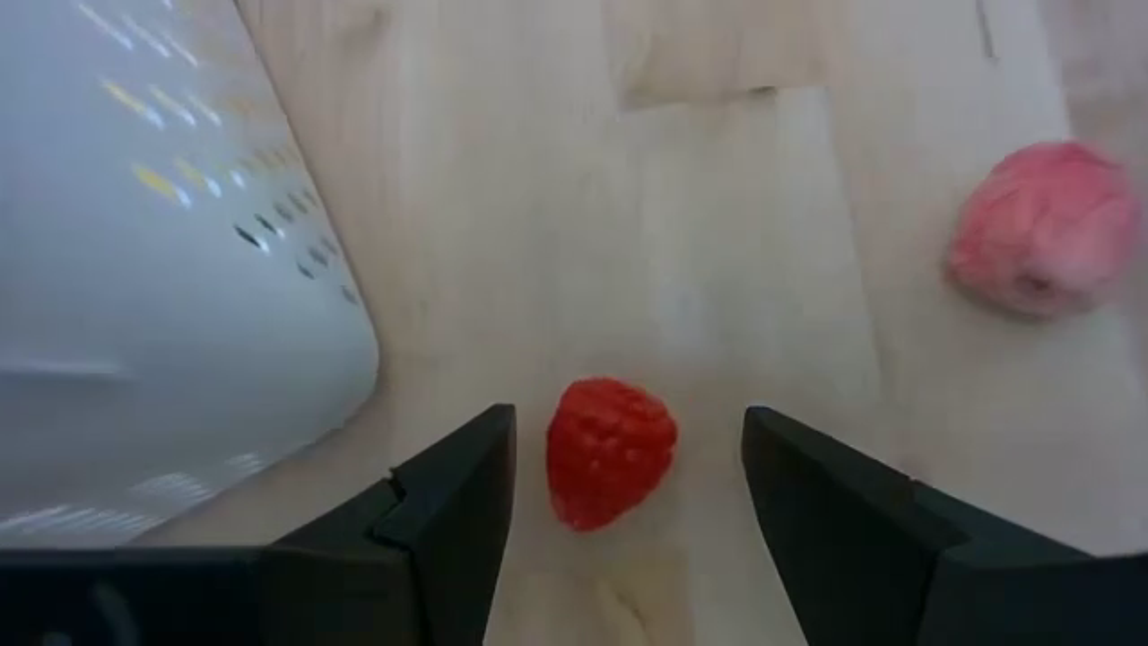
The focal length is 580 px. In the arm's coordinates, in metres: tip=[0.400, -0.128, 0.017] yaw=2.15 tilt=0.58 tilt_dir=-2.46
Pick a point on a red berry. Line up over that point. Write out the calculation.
Red berry: pixel (612, 436)
Going straight down, the gripper lands at: (631, 434)
Gap right in the image ~ -0.004 m
Gap up in the image ~ -0.001 m
Image right, in the arm's axes = (cos(yaw), sin(yaw)) = (cos(2.15), sin(2.15)) = (-0.547, 0.837)
Image up, in the arm's axes = (-sin(yaw), cos(yaw)) = (-0.837, -0.547)
Move = gap right * image right + gap up * image up = -0.004 * (-0.547, 0.837) + (-0.001) * (-0.837, -0.547) = (0.003, -0.003) m
Target = tip + move = (0.400, -0.128) + (0.003, -0.003) = (0.403, -0.131) m
Length of the move = sqrt(0.003**2 + (-0.003)**2) = 0.004 m
Lined up before the move (within 0.02 m)? 0.004 < 0.02, so yes
